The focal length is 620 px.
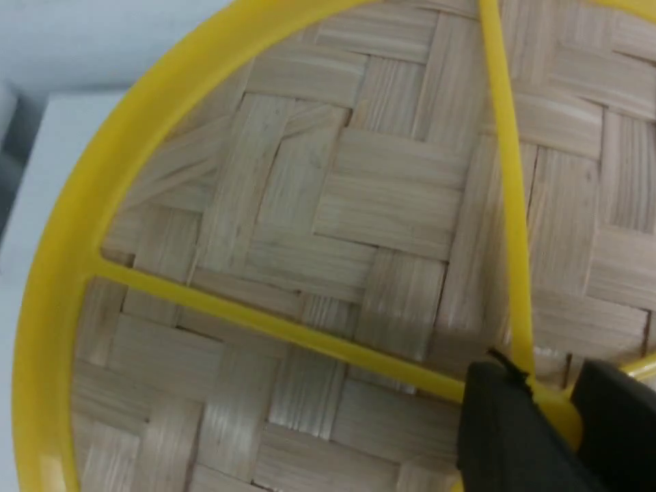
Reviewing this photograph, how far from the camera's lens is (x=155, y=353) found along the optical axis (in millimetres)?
130

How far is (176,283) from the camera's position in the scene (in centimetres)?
13.3

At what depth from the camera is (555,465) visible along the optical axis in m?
0.087

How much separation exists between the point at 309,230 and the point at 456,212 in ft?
0.100

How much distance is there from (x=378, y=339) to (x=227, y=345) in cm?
3.1

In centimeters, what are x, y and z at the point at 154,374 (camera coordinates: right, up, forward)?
(-3.7, -2.7, 12.8)

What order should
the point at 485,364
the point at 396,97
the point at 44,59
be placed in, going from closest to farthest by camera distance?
the point at 485,364 < the point at 396,97 < the point at 44,59

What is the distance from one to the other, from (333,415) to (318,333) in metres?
0.016

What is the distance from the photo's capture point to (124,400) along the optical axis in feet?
0.422

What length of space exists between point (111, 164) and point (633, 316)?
11.5cm

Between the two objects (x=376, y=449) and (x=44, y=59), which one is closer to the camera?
(x=376, y=449)

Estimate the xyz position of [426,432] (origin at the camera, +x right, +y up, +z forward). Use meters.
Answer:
(0.019, -0.036, 0.120)

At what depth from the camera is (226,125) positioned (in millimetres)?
139

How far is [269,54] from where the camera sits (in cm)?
14.2

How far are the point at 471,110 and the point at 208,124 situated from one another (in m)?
0.058

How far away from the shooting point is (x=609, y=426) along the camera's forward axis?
0.329ft

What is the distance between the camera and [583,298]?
124 millimetres

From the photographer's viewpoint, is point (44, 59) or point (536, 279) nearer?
point (536, 279)

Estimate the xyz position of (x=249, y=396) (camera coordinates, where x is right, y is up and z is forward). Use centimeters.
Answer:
(-1.6, -3.0, 12.4)

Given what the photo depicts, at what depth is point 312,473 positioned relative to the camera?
119 millimetres

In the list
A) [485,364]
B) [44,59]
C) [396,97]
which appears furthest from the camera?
[44,59]

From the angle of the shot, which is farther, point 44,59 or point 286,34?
point 44,59

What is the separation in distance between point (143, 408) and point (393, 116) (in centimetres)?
8.2
